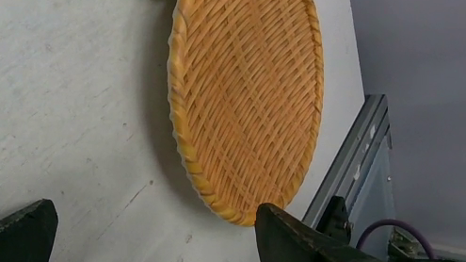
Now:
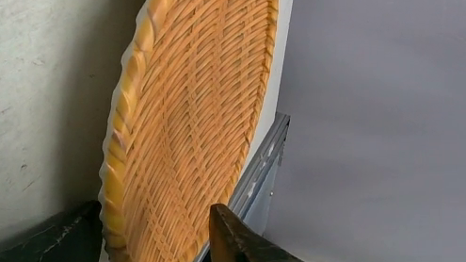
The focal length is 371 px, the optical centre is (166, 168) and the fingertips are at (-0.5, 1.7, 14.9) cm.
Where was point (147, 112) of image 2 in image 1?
[202, 82]
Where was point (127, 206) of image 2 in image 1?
[200, 151]
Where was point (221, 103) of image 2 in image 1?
[279, 78]
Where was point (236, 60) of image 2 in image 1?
[283, 41]
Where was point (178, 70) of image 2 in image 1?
[224, 52]
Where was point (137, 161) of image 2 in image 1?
[203, 118]
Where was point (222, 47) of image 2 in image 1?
[265, 32]
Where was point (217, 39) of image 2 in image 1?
[257, 26]
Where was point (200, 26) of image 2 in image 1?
[235, 18]
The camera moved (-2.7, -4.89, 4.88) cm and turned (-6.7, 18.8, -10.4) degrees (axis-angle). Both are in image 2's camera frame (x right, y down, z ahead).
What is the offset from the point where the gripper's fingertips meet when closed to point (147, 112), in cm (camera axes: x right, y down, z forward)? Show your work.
Match in image 1: (202, 82)
Lens distortion: small
Without the rotation = (202, 82) rotated by (6.7, -18.8, 10.4) degrees = (98, 30)
Disparity in y = 30 - 112 = -82 px
Pixels from centre = 30 - 168 = -138 px
Depth = (focal length * move down - pixels from centre * move ahead) / disparity = (371 * (-4.89) - (-138) * 4.88) / (-82) = (-1814.19 - (-673.44)) / (-82) = -1140.75 / (-82) = 13.9 cm
Right of the camera = (x - centre x) * depth / focal length = (147 - 166) * 13.9 / 371 = -0.7 cm
Down from the camera = (y - centre y) * depth / focal length = (112 - 168) * 13.9 / 371 = -2.1 cm
Offset = (right, down, depth) - fingertips = (-0.7, -2.1, 13.9) - (-0.5, 1.7, 14.9) = (-0.2, -3.8, -1.0) cm
Is that point where the fingertips would close? no
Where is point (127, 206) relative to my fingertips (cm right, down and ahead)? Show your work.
Match in image 1: (200, 151)
Lens distortion: small
Without the rotation = (200, 151) rotated by (6.7, -18.8, 10.4) degrees = (83, 101)
Disparity in y = 101 - 206 = -105 px
Pixels from centre = 101 - 168 = -67 px
Depth = (focal length * move down - pixels from centre * move ahead) / disparity = (371 * (-4.89) - (-67) * 4.88) / (-105) = (-1814.19 - (-326.96)) / (-105) = -1487.23 / (-105) = 14.2 cm
Right of the camera = (x - centre x) * depth / focal length = (127 - 166) * 14.2 / 371 = -1.5 cm
Down from the camera = (y - centre y) * depth / focal length = (206 - 168) * 14.2 / 371 = 1.5 cm
Offset = (right, down, depth) - fingertips = (-1.5, 1.5, 14.2) - (-0.5, 1.7, 14.9) = (-1.0, -0.2, -0.7) cm
Is that point where the fingertips would close? yes
